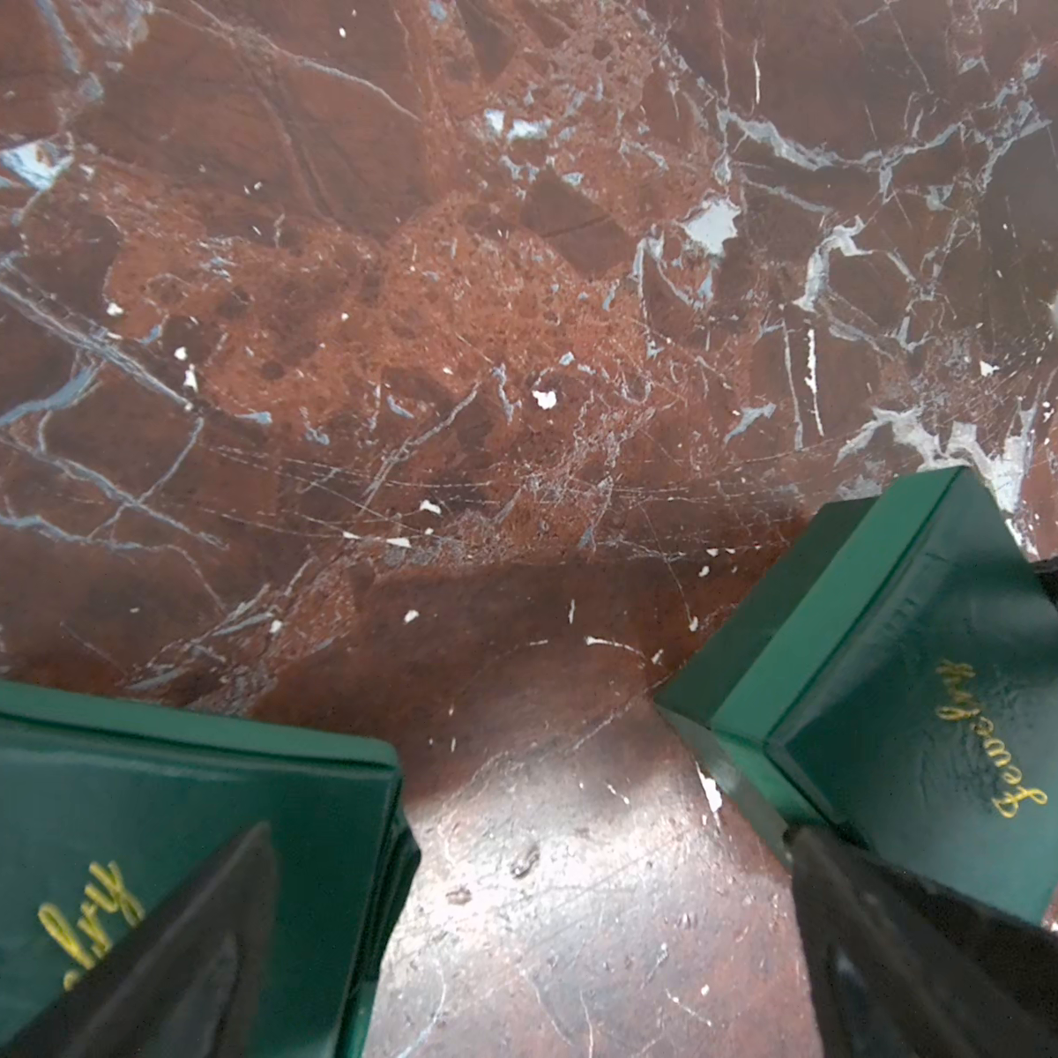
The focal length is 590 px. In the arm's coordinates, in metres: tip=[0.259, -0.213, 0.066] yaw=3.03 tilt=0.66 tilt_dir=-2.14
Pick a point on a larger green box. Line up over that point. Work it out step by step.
Larger green box: pixel (890, 703)
Spot straight below the gripper: (462, 770)
Error right in the image ≈ 0.077 m
Error up in the image ≈ 0.020 m
Image right, in the arm's axes = (cos(yaw), sin(yaw)) = (cos(3.03), sin(3.03)) = (-0.994, 0.111)
Image up, in the arm's axes = (-sin(yaw), cos(yaw)) = (-0.111, -0.994)
Move = error right * image right + error up * image up = 0.077 * (-0.994, 0.111) + 0.020 * (-0.111, -0.994) = (-0.079, -0.011) m
New position = tip + move = (0.259, -0.213) + (-0.079, -0.011) = (0.180, -0.224) m
Length of the move = sqrt((-0.079)^2 + (-0.011)^2) = 0.080 m
Already lined up (within 0.02 m)? 0.080 >= 0.02, so no
